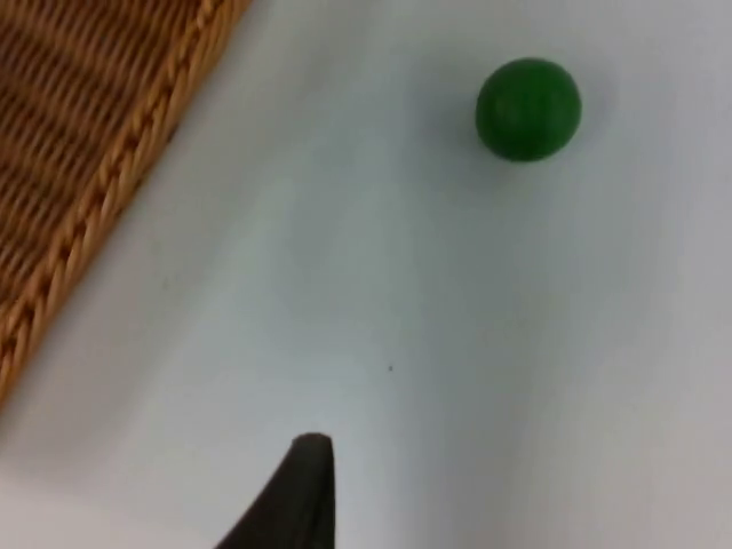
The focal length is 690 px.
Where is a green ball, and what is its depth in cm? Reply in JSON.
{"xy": [530, 102], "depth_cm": 29.0}
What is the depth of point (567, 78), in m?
0.295
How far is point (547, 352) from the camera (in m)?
0.318
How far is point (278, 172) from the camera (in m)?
0.325
